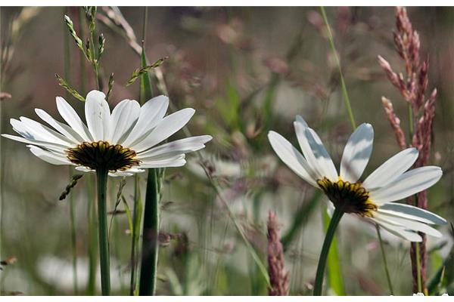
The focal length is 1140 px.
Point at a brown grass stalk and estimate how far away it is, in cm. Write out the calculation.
Pixel: (417, 112)
Edge pixels: (403, 7), (424, 288)
Apparent span = sqrt((424 - 403)^2 + (288 - 7)^2) = 282 px
True span ≈ 7.4 cm
Depth = focal length * true span / apparent span = 1140 * 7.4 / 282 = 29.9 cm
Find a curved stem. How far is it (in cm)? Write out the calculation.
Pixel: (104, 231)
Edge pixels: (101, 169), (105, 294)
Apparent span = sqrt((105 - 101)^2 + (294 - 169)^2) = 125 px
True span ≈ 2.7 cm
Depth = focal length * true span / apparent span = 1140 * 2.7 / 125 = 24.6 cm
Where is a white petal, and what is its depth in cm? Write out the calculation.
Pixel: (176, 147)
Edge pixels: (138, 157), (212, 138)
Apparent span = sqrt((212 - 138)^2 + (157 - 138)^2) = 76 px
True span ≈ 1.7 cm
Depth = focal length * true span / apparent span = 1140 * 1.7 / 76 = 25.5 cm
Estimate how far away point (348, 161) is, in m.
0.27
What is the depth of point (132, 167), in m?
0.26
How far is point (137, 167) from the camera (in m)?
0.26
